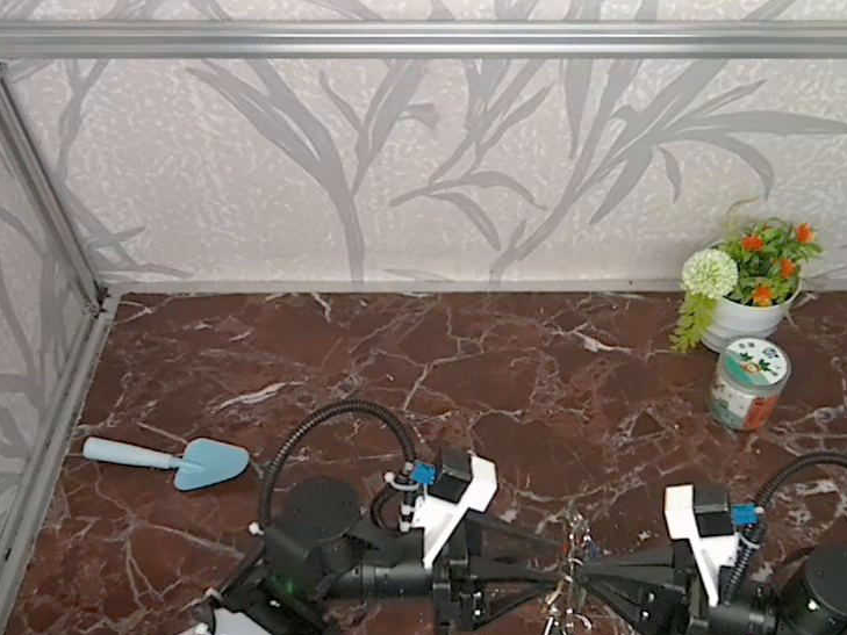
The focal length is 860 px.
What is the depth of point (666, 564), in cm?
68.6
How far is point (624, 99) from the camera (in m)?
1.060
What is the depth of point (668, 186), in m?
1.165
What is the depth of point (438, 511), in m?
0.663
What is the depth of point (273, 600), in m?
0.665
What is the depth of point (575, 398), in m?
1.121
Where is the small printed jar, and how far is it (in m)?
(749, 374), 1.035 m
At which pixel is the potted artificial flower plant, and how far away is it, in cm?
(744, 286), 106.3 cm
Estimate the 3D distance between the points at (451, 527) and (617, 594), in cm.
15.9
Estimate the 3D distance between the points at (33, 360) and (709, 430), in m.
0.891
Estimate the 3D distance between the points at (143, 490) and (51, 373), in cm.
28.8
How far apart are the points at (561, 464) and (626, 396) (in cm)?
14.2
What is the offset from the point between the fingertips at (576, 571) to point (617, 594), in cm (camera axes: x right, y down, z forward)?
3.3, 1.9, -0.1
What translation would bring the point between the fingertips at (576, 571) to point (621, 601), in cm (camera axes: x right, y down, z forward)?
3.6, 2.4, -0.4
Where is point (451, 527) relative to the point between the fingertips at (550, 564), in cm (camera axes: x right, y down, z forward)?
-8.1, -4.0, -5.1
